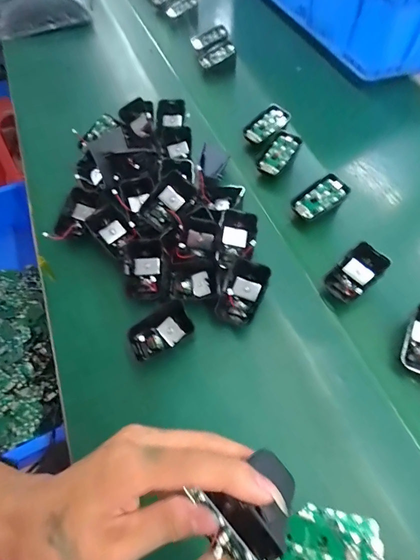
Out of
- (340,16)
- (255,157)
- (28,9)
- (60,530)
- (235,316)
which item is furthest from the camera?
(28,9)

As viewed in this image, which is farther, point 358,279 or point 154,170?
point 154,170

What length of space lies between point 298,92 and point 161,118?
324mm

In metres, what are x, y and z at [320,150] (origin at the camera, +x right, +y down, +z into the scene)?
(0.250, -0.293, 0.767)

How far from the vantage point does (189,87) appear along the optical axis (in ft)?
2.294

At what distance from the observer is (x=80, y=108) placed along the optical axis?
2.864ft

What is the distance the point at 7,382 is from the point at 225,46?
0.795 m

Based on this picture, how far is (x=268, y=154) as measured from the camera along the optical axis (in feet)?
1.617

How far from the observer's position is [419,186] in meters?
0.884

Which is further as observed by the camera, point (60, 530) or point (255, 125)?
point (255, 125)

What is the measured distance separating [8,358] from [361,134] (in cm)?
89.6

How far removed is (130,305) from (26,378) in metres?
0.437

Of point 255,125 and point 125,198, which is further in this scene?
point 255,125

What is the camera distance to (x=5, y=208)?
0.875 metres

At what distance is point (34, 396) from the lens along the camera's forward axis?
2.179 ft

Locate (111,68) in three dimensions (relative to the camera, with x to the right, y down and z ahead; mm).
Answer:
(-231, -496, 796)

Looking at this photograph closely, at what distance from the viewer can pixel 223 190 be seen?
0.447m

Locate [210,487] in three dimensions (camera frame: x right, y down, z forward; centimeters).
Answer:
(0.0, 10.2, 16.7)

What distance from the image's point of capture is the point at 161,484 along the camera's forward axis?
0.172 meters

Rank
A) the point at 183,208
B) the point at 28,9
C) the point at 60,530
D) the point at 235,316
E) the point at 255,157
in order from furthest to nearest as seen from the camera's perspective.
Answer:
1. the point at 28,9
2. the point at 255,157
3. the point at 183,208
4. the point at 235,316
5. the point at 60,530

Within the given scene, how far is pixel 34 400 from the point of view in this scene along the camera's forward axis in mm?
659

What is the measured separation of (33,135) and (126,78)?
0.998 ft

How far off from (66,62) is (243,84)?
376 millimetres
